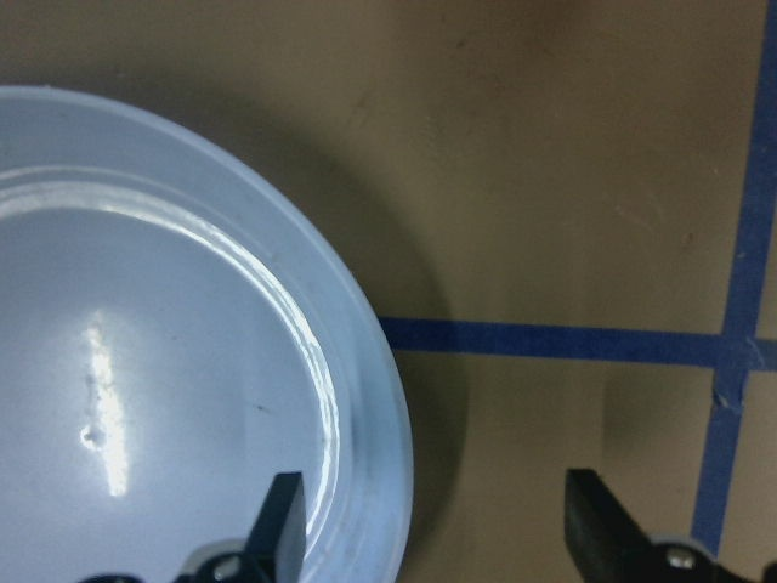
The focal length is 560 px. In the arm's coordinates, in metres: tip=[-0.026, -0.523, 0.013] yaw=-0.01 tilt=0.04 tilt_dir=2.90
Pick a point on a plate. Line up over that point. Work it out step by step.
Plate: at (196, 351)
Where the gripper would land: (430, 472)
Error right in the picture ≈ -0.068 m
Error up in the picture ≈ 0.040 m
Picture right, in the arm's axes = (cos(yaw), sin(yaw)) = (cos(-0.01), sin(-0.01)) = (1.000, -0.010)
Picture up, in the arm's axes = (-sin(yaw), cos(yaw)) = (0.010, 1.000)
Move = error right · picture right + error up · picture up = -0.068 · (1.000, -0.010) + 0.040 · (0.010, 1.000) = (-0.068, 0.041) m
New position = tip + move = (-0.026, -0.523) + (-0.068, 0.041) = (-0.094, -0.482) m
Length of the move = √((-0.068)² + 0.041²) = 0.079 m
Lined up before the move (within 0.02 m)? 0.079 ≥ 0.02, so no
